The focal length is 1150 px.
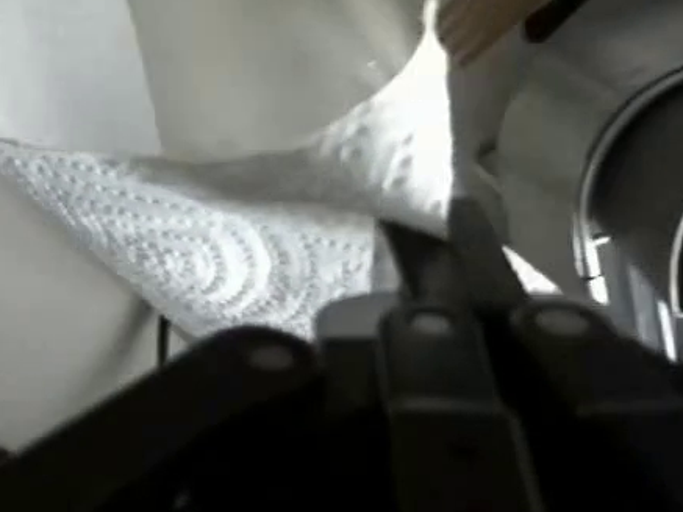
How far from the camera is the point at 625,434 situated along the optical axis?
0.106 metres

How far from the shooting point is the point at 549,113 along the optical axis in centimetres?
38.1

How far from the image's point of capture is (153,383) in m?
0.117

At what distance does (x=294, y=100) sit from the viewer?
0.449m

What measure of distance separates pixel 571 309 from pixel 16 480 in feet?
0.216

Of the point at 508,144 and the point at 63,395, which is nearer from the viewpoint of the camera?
the point at 508,144

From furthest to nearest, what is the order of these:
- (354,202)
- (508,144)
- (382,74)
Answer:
(382,74) > (508,144) > (354,202)

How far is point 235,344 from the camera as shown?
12.2cm

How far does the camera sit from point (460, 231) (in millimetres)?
158

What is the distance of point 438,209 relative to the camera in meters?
0.164

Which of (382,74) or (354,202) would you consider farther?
(382,74)

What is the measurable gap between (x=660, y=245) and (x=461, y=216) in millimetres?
178

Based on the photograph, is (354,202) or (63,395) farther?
(63,395)

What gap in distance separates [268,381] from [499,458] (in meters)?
0.027

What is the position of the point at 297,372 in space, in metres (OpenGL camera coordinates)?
(-0.005, -0.012, -0.120)

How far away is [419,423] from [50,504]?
33 mm

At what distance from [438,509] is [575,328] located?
0.043m

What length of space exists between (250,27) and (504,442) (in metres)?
0.349

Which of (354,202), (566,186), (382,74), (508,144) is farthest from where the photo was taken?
(382,74)

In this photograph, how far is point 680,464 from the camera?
0.101 meters

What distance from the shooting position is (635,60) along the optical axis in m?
0.363

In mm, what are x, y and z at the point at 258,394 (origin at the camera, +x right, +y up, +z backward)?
(-8, -14, -115)

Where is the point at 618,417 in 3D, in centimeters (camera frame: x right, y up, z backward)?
(2.4, -1.4, -10.8)
